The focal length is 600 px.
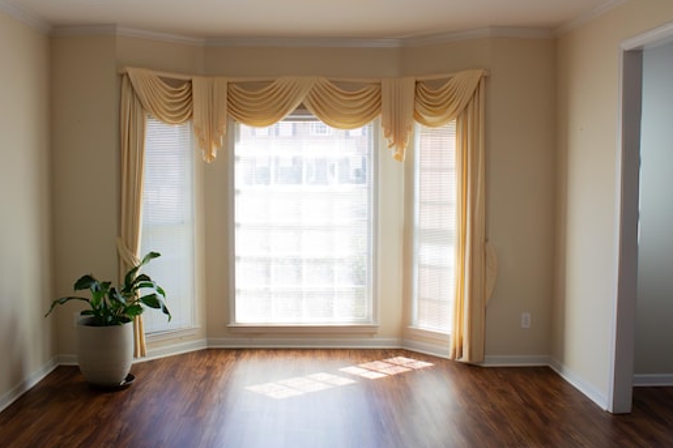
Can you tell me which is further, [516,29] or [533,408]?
[516,29]

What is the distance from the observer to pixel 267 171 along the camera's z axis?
522 centimetres

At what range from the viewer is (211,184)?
5170 millimetres

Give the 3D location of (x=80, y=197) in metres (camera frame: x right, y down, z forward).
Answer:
(-2.00, -0.20, 4.66)

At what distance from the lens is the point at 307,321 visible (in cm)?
532

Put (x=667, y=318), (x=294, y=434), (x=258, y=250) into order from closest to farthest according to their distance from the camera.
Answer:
(x=294, y=434) < (x=667, y=318) < (x=258, y=250)

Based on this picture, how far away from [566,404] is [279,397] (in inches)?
76.1

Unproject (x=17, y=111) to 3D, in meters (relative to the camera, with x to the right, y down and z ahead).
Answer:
(-2.19, -0.77, 4.08)

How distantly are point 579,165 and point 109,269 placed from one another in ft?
12.0

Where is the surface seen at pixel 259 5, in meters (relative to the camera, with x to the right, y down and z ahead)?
(-0.52, -1.48, 4.09)

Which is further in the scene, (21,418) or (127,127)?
(127,127)

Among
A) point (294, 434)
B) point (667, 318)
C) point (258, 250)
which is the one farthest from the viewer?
point (258, 250)

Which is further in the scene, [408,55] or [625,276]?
[408,55]

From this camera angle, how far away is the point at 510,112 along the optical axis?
4.79 meters

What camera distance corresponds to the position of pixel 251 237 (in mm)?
5252

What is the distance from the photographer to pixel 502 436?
357 centimetres

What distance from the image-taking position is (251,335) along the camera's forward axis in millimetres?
5279

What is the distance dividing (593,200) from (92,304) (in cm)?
358

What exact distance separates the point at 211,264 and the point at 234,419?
5.80ft

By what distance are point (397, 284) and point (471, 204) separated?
98 centimetres

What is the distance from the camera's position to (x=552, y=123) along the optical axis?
4818 millimetres

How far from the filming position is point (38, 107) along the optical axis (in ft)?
14.4

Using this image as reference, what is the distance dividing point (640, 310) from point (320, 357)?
2.46m
